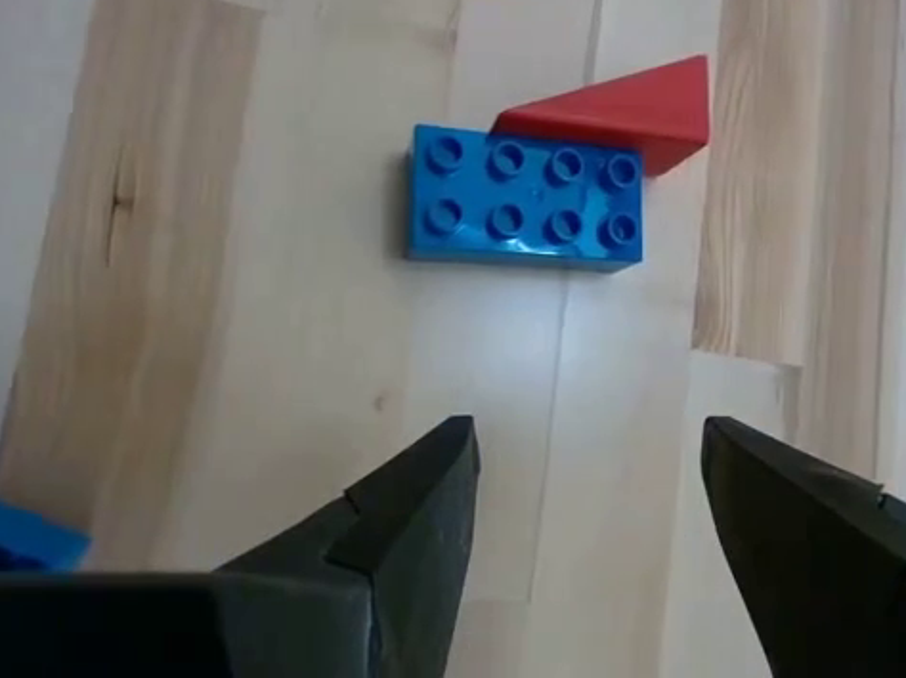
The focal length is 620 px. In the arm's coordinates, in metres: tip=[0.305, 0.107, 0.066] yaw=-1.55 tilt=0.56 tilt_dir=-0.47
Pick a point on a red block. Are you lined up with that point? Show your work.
Red block: pixel (643, 111)
Spot straight below the gripper: (505, 434)
Error right in the picture ≈ 0.032 m
Error up in the picture ≈ 0.087 m
Picture right, in the arm's axes = (cos(yaw), sin(yaw)) = (cos(-1.55), sin(-1.55)) = (0.021, -1.000)
Picture up, in the arm's axes = (-sin(yaw), cos(yaw)) = (1.000, 0.021)
Move = error right * picture right + error up * picture up = 0.032 * (0.021, -1.000) + 0.087 * (1.000, 0.021) = (0.088, -0.030) m
New position = tip + move = (0.305, 0.107) + (0.088, -0.030) = (0.393, 0.077) m
Distance to move = sqrt(0.088^2 + (-0.030)^2) = 0.093 m
Lined up (within 0.02 m)? 0.093 >= 0.02, so no
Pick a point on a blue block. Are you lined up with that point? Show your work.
Blue block: pixel (524, 201)
Spot straight below the gripper: (505, 434)
Error right in the picture ≈ 0.000 m
Error up in the picture ≈ 0.062 m
Picture right, in the arm's axes = (cos(yaw), sin(yaw)) = (cos(-1.55), sin(-1.55)) = (0.021, -1.000)
Picture up, in the arm's axes = (-sin(yaw), cos(yaw)) = (1.000, 0.021)
Move = error right * picture right + error up * picture up = 0.000 * (0.021, -1.000) + 0.062 * (1.000, 0.021) = (0.062, 0.001) m
New position = tip + move = (0.305, 0.107) + (0.062, 0.001) = (0.367, 0.108) m
Distance to move = sqrt(0.062^2 + 0.001^2) = 0.062 m
Lined up (within 0.02 m)? 0.062 >= 0.02, so no
